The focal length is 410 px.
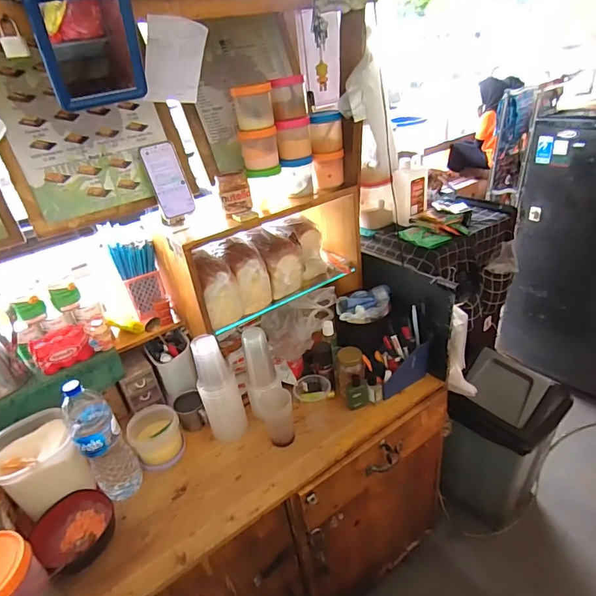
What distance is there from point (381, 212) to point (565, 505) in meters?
1.41

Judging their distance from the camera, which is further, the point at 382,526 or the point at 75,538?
the point at 382,526

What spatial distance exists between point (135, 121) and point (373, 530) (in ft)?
4.36

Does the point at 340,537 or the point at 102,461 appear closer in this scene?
the point at 102,461

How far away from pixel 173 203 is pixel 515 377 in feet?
3.92

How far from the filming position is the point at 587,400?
2039 millimetres

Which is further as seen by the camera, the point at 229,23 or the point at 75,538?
the point at 229,23

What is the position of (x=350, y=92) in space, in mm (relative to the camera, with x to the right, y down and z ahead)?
(125, -490, 971)

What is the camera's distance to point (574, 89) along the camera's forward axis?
2.23m

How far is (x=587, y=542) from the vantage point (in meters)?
1.56

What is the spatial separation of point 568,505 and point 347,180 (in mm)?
1593

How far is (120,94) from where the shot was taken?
70.5 centimetres

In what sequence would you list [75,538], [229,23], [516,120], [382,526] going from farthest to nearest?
[516,120] > [382,526] > [229,23] > [75,538]

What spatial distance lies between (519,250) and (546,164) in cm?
44.2

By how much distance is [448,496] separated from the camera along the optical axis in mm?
1618

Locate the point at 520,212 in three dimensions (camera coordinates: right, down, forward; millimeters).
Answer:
(1125, -431, 2073)

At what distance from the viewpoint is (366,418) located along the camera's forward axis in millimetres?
1050

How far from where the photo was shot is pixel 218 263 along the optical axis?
99.0 centimetres

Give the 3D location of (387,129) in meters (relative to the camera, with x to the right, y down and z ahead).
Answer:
(0.208, -0.394, 0.953)

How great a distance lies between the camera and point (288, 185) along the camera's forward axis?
3.431 ft

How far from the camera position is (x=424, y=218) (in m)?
1.27

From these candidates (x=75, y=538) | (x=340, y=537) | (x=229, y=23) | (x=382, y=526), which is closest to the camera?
(x=75, y=538)

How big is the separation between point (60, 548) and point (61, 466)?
17.3cm
